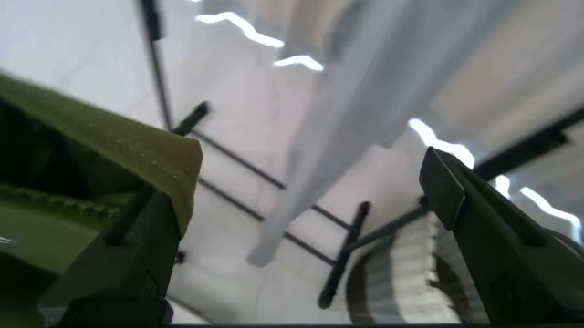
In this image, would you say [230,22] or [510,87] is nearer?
[510,87]

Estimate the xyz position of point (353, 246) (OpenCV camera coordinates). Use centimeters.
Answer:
(20.2, 26.7, 94.7)

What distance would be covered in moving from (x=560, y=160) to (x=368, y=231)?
0.890 m

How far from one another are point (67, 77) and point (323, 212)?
3.446 ft

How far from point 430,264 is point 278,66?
1055 millimetres

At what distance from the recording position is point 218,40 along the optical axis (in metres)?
1.324

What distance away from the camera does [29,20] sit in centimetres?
111.5

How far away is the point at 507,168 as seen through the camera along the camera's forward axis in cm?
46.1

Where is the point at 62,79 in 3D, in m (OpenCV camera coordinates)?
(-0.823, -0.303, 1.050)

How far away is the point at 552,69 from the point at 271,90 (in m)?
1.008

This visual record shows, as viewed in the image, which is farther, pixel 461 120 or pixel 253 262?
pixel 461 120

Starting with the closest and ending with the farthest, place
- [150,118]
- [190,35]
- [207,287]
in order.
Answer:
1. [207,287]
2. [150,118]
3. [190,35]

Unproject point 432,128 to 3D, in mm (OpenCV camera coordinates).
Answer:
(677, -170, 1397)

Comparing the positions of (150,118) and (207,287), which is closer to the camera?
(207,287)

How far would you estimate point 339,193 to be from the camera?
1.134 metres

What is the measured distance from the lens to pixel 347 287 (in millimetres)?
957

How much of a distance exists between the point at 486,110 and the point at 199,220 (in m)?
1.202

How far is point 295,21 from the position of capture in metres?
1.220

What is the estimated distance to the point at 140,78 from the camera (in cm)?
113.4

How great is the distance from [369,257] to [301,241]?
24.1 cm

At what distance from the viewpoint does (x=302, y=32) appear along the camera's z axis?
126.3 cm

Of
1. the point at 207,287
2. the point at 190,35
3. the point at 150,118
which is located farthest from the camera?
the point at 190,35

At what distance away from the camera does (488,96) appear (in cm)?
115.0
